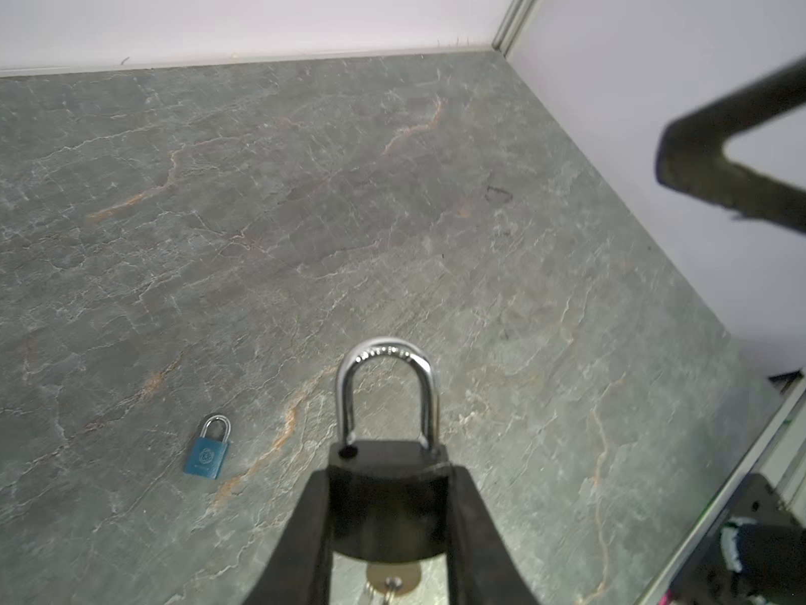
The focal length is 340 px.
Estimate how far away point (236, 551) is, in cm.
24.7
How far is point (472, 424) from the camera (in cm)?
33.3
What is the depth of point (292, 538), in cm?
6.9
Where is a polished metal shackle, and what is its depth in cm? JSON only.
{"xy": [381, 349], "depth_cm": 8.5}
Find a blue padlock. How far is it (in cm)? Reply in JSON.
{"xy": [203, 465], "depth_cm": 25.4}
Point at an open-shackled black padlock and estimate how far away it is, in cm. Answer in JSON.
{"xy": [391, 505], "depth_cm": 8.5}
